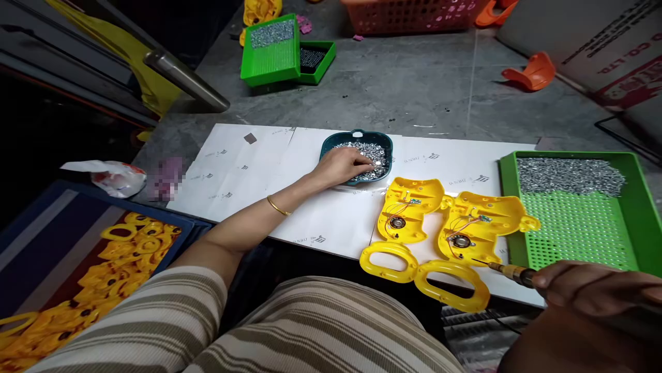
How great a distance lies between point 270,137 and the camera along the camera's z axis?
422 mm

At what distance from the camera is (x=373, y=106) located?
1.271ft

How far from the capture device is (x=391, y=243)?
10.91 inches

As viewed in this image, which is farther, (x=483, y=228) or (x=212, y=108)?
(x=212, y=108)

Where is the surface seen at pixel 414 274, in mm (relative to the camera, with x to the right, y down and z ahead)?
(127, 185, 267)

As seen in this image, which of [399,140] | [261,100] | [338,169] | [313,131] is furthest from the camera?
[261,100]

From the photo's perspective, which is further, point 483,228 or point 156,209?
point 156,209

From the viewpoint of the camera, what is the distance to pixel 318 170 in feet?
0.87

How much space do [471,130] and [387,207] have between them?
26.7 centimetres

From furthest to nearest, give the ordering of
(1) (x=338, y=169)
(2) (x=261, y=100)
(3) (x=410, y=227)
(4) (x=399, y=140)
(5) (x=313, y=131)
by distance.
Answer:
(2) (x=261, y=100), (5) (x=313, y=131), (4) (x=399, y=140), (3) (x=410, y=227), (1) (x=338, y=169)

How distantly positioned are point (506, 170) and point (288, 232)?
42.0cm

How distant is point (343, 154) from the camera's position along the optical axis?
26.1cm

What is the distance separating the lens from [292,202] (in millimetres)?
260

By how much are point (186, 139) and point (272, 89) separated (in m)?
0.30

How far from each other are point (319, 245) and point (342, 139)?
28.5cm

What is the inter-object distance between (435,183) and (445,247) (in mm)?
134

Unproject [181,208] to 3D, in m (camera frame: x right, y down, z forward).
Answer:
(-0.376, 0.071, 0.410)

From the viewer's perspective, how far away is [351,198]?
333 millimetres

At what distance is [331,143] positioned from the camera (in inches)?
13.17

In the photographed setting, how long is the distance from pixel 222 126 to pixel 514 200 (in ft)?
2.17

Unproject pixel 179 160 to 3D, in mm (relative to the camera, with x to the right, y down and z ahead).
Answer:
(-425, -96, 457)

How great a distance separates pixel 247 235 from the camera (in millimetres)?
245

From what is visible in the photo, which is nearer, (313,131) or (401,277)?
(401,277)
